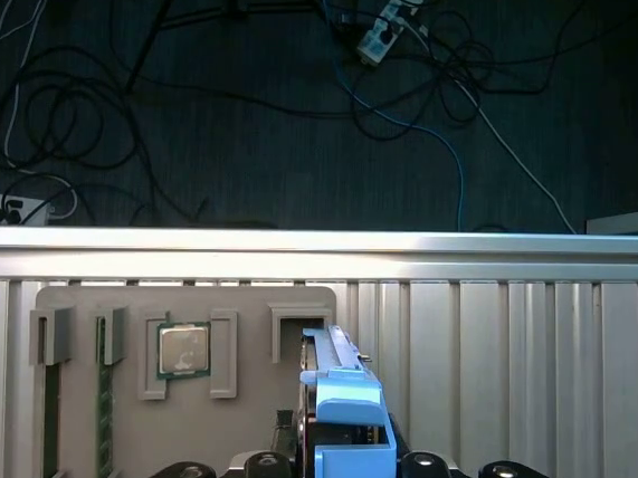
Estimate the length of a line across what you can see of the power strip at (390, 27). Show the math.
True size ~ 7.5 cm
Opposite edges: (376, 17), (399, 33)
Apparent size = sqrt((399 - 376)**2 + (33 - 17)**2) = 28 px
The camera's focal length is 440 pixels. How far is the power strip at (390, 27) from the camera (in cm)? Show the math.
Distance = focal length * true size / apparent size = 440 * 7.5 / 28 = 117.9 cm
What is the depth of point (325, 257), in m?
0.332
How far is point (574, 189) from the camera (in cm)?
124.2
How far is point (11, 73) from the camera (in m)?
1.118
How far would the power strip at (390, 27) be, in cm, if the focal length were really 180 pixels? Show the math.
Distance = focal length * true size / apparent size = 180 * 7.5 / 28 = 48.2 cm
